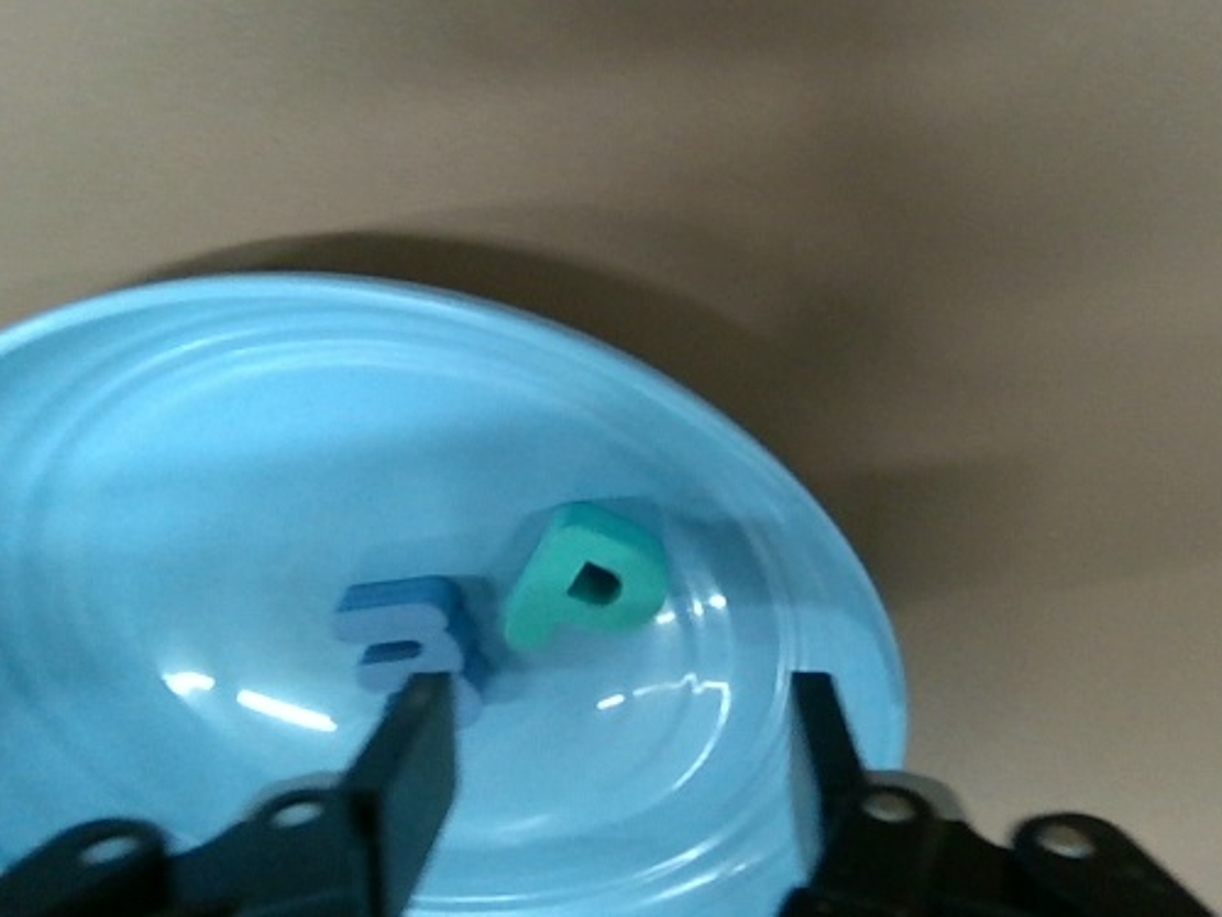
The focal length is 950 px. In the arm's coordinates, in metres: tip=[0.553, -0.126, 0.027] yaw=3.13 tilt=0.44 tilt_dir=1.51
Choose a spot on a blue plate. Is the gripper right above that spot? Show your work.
Blue plate: at (147, 485)
Where the gripper would land: (627, 627)
Error right in the image ~ -0.089 m
Error up in the image ~ 0.030 m
Image right, in the arm's axes = (cos(yaw), sin(yaw)) = (cos(3.13), sin(3.13)) = (-1.000, 0.012)
Image up, in the arm's axes = (-sin(yaw), cos(yaw)) = (-0.012, -1.000)
Move = error right * image right + error up * image up = -0.089 * (-1.000, 0.012) + 0.030 * (-0.012, -1.000) = (0.089, -0.031) m
Target = tip + move = (0.553, -0.126) + (0.089, -0.031) = (0.642, -0.157) m
Distance to move = sqrt(0.089**2 + (-0.031)**2) = 0.094 m
Lined up (within 0.02 m)? 0.094 >= 0.02, so no
